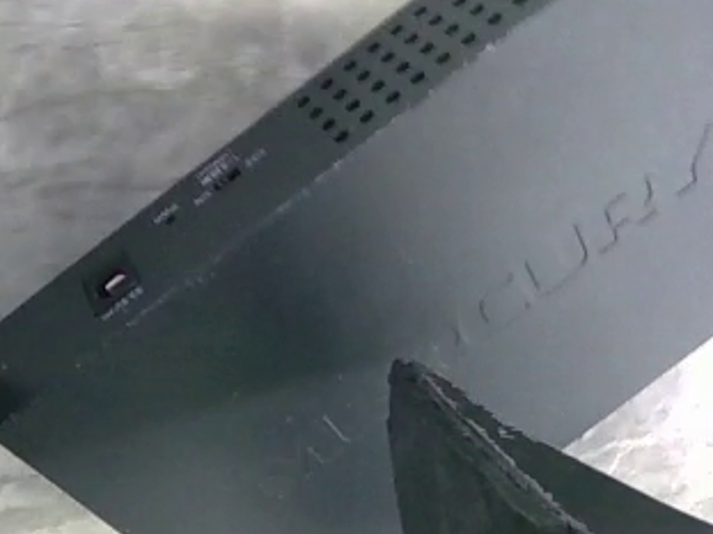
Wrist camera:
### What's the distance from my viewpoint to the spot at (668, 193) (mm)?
171 mm, roughly.

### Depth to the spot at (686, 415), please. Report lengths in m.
It's roughly 0.270 m from the lens.

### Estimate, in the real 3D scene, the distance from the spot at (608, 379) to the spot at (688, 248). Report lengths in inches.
Close to 1.2 in.

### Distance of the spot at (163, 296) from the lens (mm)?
About 138 mm from the camera.

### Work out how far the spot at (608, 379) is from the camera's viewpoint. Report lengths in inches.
It's 7.4 in away.

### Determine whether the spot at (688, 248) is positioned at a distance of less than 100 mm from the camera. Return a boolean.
false

